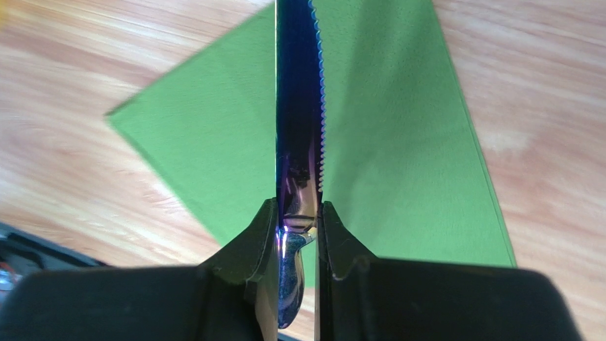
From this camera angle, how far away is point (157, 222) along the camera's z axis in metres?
0.28

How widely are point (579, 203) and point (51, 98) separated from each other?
33.0 centimetres

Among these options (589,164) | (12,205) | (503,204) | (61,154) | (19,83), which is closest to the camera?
(589,164)

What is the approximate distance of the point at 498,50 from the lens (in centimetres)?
12.9

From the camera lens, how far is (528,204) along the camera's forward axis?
168 millimetres

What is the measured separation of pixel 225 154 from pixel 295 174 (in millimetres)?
95

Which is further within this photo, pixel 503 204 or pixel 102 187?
pixel 102 187

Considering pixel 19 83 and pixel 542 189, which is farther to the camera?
pixel 19 83

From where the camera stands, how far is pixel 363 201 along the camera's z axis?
197 mm

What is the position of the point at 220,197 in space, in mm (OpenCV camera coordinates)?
(-61, 20, 232)

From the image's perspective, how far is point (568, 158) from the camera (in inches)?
5.80

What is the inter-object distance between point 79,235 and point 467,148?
38.9 centimetres

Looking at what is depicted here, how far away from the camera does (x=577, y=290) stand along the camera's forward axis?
19.4 centimetres

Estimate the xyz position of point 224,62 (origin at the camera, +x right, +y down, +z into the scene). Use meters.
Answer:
(-0.041, -0.057, 0.164)

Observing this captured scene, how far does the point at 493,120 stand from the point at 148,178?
233mm

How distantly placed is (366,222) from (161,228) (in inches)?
7.46

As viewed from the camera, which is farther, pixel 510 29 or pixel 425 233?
pixel 425 233

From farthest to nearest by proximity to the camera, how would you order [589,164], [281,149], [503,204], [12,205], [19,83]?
[12,205] → [19,83] → [503,204] → [589,164] → [281,149]

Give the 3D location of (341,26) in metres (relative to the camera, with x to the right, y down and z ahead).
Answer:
(0.017, -0.063, 0.139)

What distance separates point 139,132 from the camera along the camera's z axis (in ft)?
0.70

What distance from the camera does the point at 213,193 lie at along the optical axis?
0.23 metres

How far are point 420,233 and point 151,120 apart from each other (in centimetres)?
18.8

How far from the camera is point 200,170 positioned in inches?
8.67
